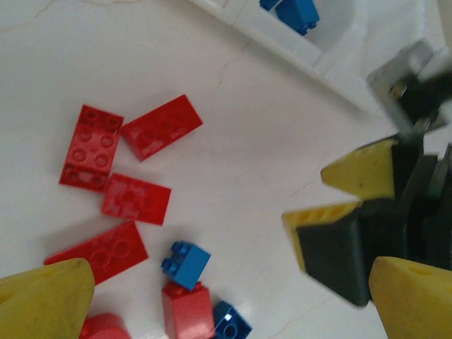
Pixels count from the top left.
Query: Is the robot's tool lined up with the blue brick at (184, 268), allowing 50 mm of error? Reply YES or NO.
Result: NO.
Query: What forward distance along the tool axis separates the fingertips from the blue brick at (184, 268)? (Unit: millimetres)
Result: 93
